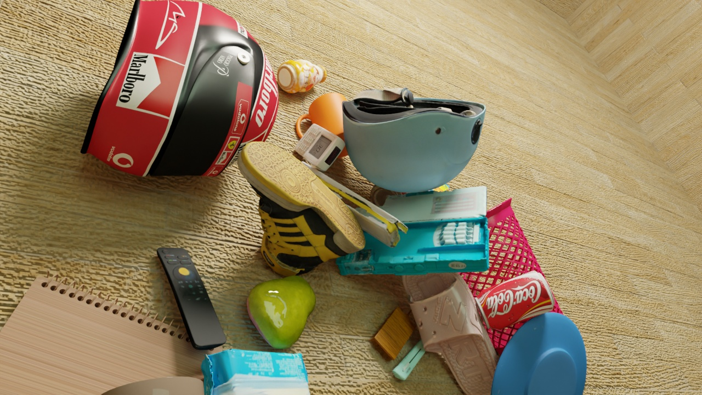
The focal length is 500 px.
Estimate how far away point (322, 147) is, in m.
0.832
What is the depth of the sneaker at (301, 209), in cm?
68.5
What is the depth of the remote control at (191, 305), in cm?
59.7
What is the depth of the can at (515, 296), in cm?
76.8
